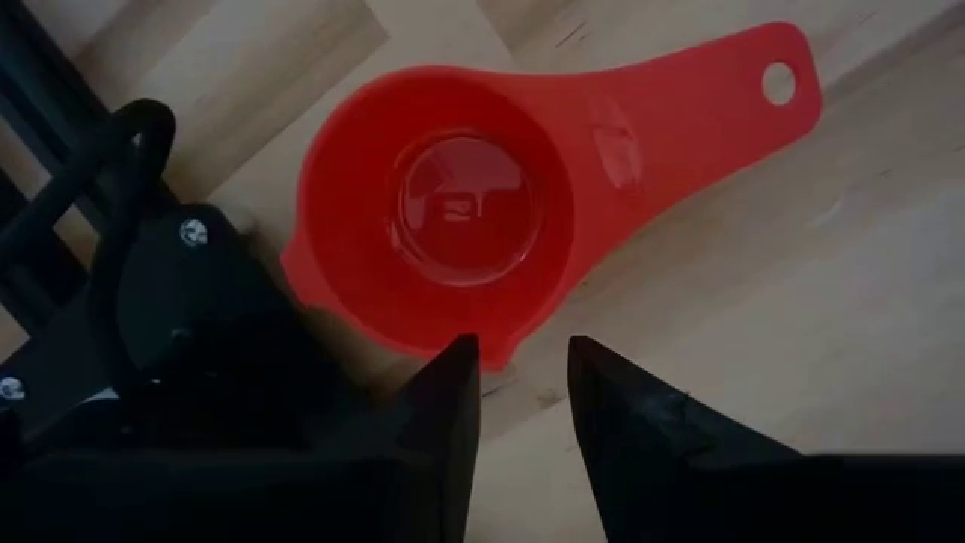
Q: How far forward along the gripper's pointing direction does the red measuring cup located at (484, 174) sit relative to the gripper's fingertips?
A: approx. 65 millimetres
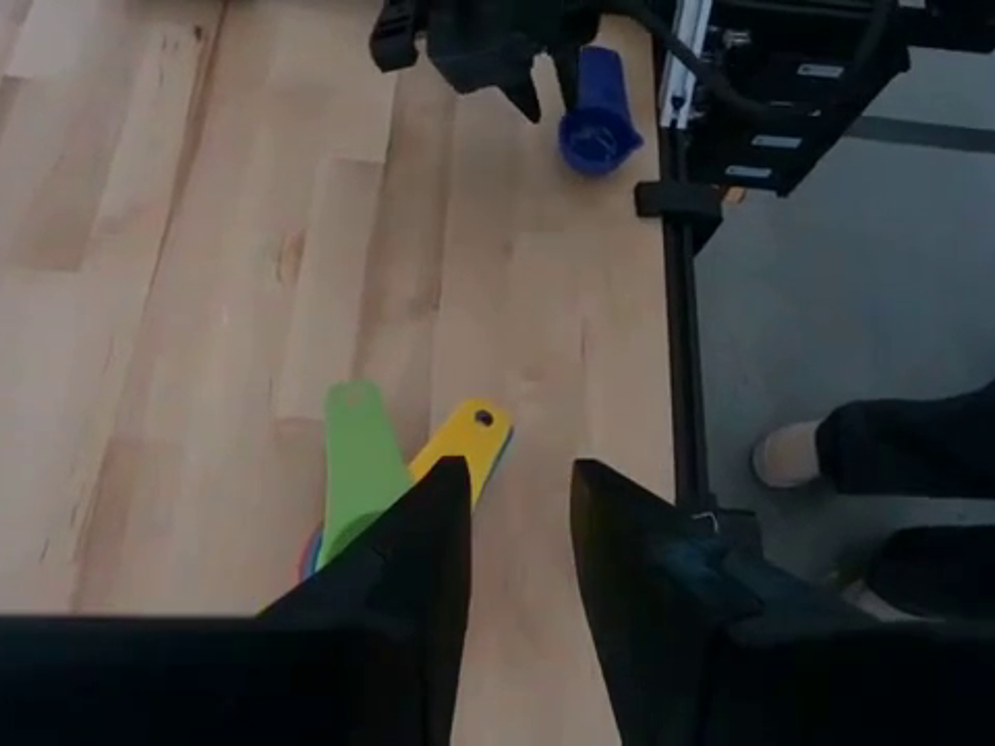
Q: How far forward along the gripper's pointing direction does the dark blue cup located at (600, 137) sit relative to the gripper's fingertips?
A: approx. 413 millimetres
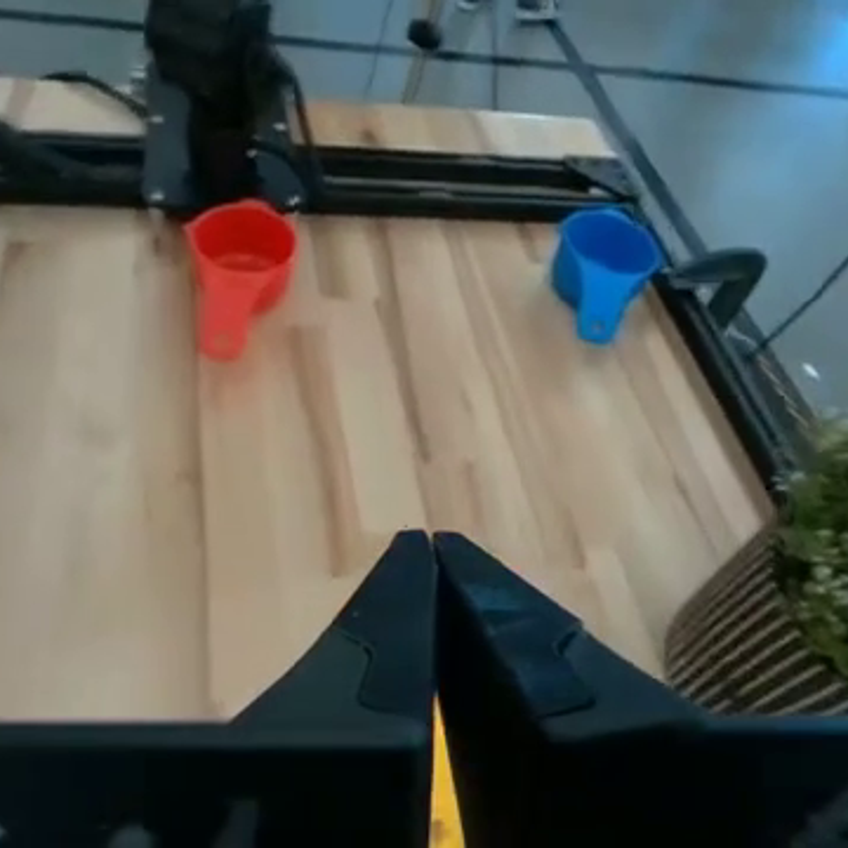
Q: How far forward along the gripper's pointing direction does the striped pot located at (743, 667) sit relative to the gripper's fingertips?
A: approx. 210 millimetres
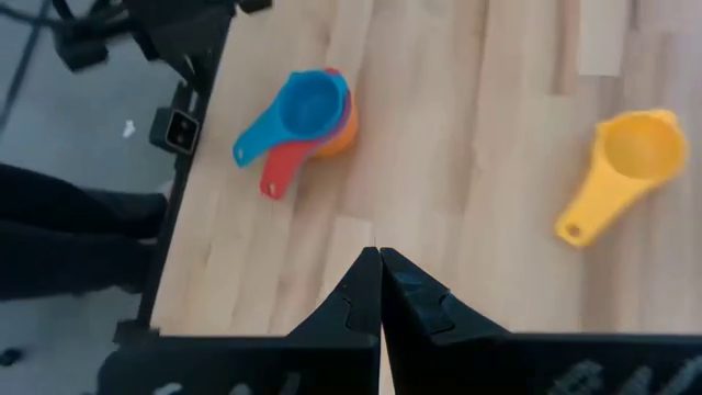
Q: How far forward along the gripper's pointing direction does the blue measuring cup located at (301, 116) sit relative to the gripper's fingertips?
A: approx. 281 millimetres
